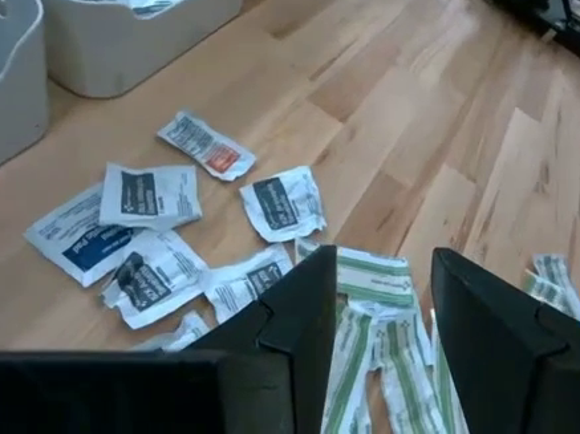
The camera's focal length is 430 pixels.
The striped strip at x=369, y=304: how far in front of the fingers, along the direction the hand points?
13.9 cm
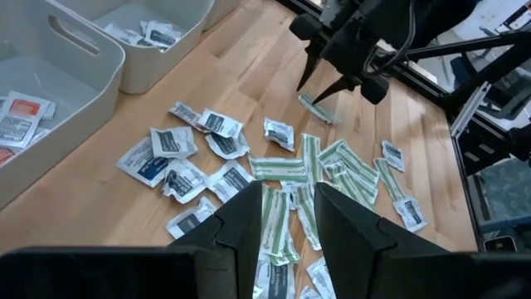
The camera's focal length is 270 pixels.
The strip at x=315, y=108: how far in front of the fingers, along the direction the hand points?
38.6 cm
